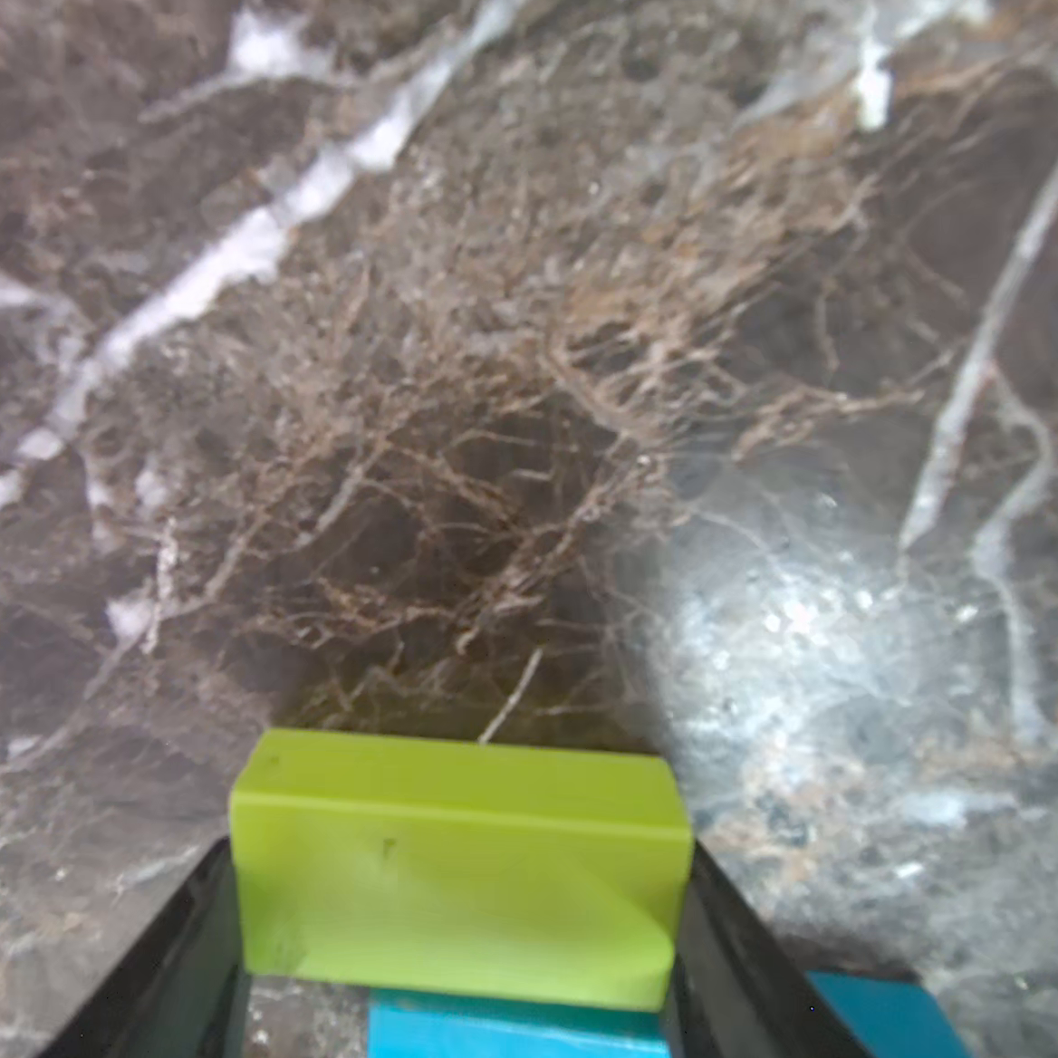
**Question:** Report the longest visible dimension of the lime green block at x=448, y=868. Give it in cm.
**Answer:** 6.0 centimeters

**Question:** Checking: how far is the teal blue block at x=425, y=1030 from the lime green block at x=448, y=868 (cm)?
**Answer:** 2.8 centimeters

**Question:** Please tell me the depth of the lime green block at x=448, y=868 as seen from the camera. Give it in cm.
**Answer:** 8.0 centimeters

